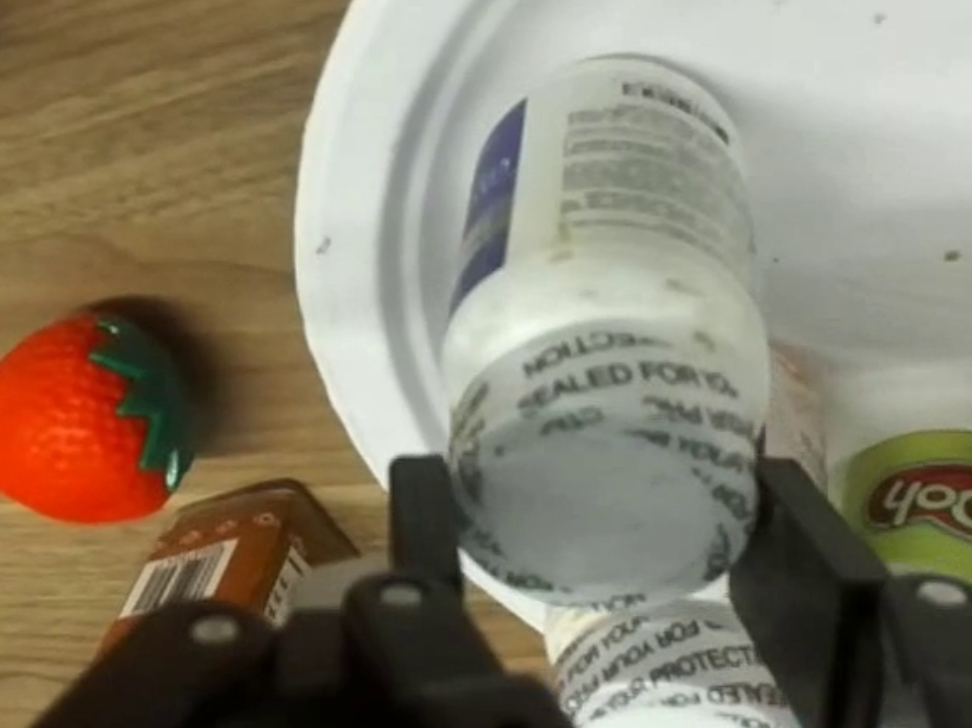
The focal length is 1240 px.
Comparing the white bottle at (605, 339) and the red-orange strawberry-shaped toy at (77, 424), the more distant object is the red-orange strawberry-shaped toy.
A grasp on the white bottle at (605, 339) requires a jaw opening of about 4 cm.
